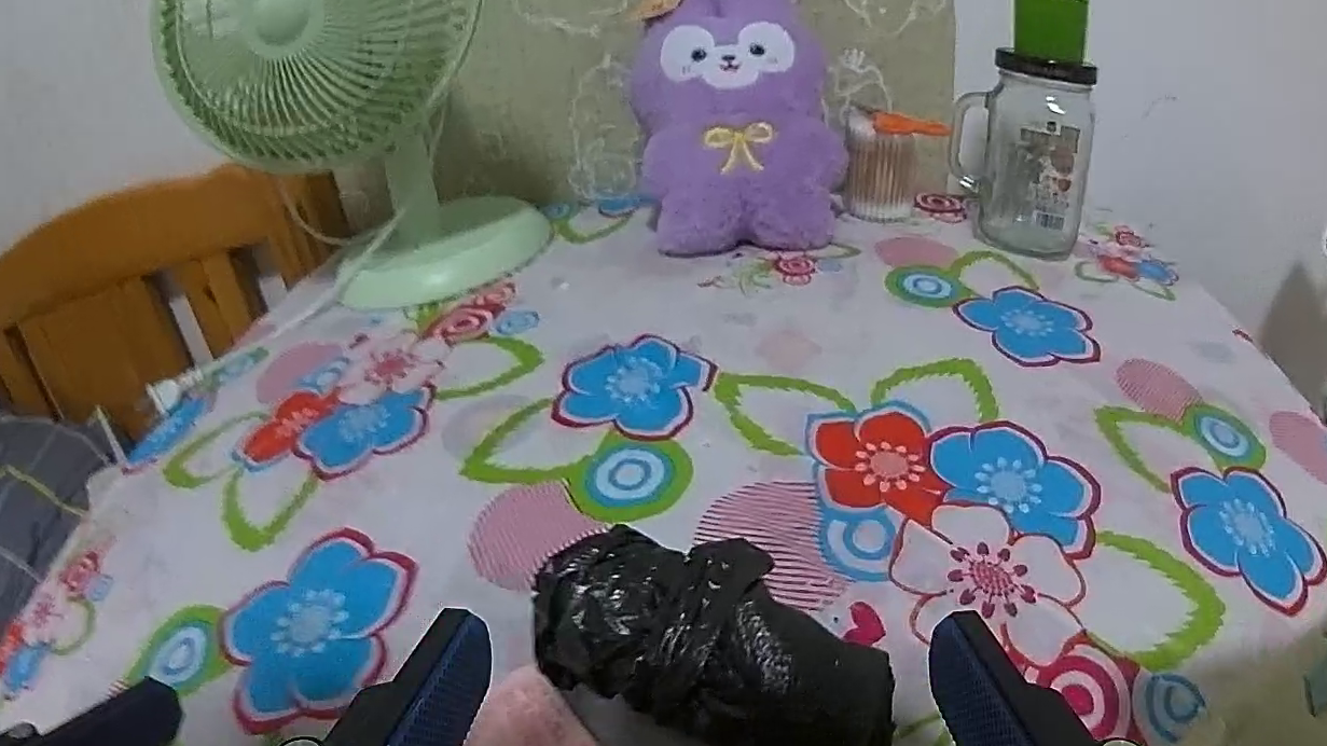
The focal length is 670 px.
If the purple plush toy and the green fan were towed in a line straight toward the camera, would the green fan be in front? yes
If the green fan were shoved straight toward the purple plush toy, which way would it slide in the camera's view, right or left? right
If the green fan were stacked directly on top of the purple plush toy, which way would the green fan have to shift sideways in the image: left or right? right
